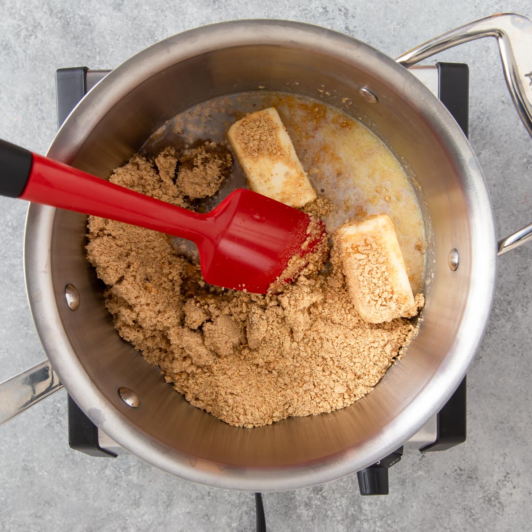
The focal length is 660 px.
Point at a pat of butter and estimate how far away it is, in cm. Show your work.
Location: (375, 269)
Endpoints: (360, 222), (391, 320)
Apparent size = sqrt((391 - 360)^2 + (320 - 222)^2) = 103 px
True size ≈ 5.9 cm
Depth = focal length * true size / apparent size = 660 * 5.9 / 103 = 37.8 cm
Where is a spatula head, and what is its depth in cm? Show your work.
Location: (254, 241)
Endpoints: (201, 263), (318, 220)
Apparent size = sqrt((318 - 201)^2 + (263 - 220)^2) = 125 px
True size ≈ 7.0 cm
Depth = focal length * true size / apparent size = 660 * 7.0 / 125 = 37.0 cm
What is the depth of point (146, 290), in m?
0.372
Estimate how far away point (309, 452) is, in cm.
36.4
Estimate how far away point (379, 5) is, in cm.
42.3
